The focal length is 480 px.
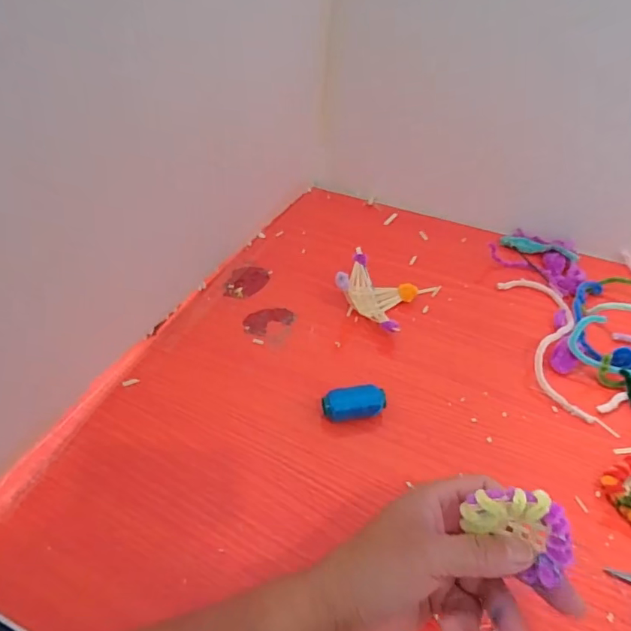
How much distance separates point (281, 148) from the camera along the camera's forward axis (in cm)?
63.6

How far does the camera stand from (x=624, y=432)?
1.409ft

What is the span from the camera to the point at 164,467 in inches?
15.36

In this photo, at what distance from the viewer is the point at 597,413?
438 millimetres

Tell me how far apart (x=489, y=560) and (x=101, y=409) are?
339 millimetres

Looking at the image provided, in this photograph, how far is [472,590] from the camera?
0.283 meters

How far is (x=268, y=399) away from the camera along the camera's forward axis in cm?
43.9

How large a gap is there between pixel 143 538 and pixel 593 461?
365 mm

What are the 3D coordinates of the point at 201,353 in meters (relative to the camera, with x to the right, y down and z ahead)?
(-0.113, 0.038, 0.479)

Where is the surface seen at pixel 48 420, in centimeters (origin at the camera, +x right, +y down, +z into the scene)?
(-22.3, 8.8, 40.2)

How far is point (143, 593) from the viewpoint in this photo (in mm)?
323

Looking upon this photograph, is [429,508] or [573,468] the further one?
[573,468]

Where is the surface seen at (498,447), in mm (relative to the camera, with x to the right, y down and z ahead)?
(157, 113, 413)

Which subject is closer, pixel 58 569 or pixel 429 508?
pixel 429 508

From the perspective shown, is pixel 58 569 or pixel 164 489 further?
pixel 164 489

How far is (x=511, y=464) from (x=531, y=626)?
0.386 ft

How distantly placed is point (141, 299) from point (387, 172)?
0.379m

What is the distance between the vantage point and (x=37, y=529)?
35.2 cm

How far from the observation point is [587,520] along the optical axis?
1.226 ft

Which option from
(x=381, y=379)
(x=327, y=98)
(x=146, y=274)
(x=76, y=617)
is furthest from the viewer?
(x=327, y=98)

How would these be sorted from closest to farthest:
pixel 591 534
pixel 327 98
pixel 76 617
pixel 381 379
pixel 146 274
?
pixel 76 617 < pixel 591 534 < pixel 381 379 < pixel 146 274 < pixel 327 98

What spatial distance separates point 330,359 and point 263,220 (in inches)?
9.58

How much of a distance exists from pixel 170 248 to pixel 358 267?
211 millimetres
